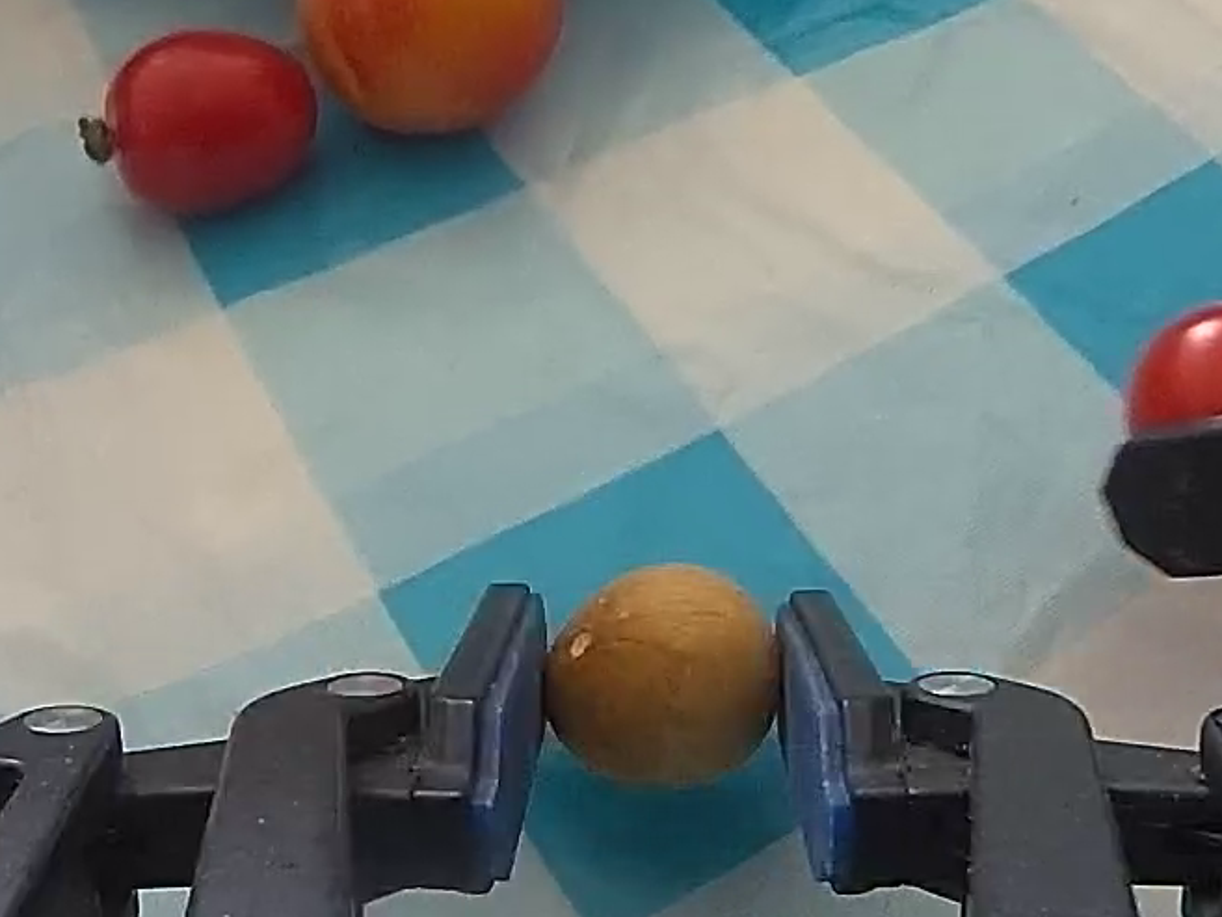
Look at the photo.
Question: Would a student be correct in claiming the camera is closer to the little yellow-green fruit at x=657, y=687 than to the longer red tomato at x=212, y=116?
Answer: yes

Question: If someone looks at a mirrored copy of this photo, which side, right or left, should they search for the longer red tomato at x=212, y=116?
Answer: right

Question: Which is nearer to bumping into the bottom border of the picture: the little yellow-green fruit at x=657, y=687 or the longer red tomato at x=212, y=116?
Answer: the little yellow-green fruit

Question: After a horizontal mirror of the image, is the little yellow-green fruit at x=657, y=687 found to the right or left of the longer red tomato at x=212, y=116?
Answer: left

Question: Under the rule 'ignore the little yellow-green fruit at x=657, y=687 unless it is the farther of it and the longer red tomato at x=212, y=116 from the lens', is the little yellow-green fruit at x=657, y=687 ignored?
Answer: yes

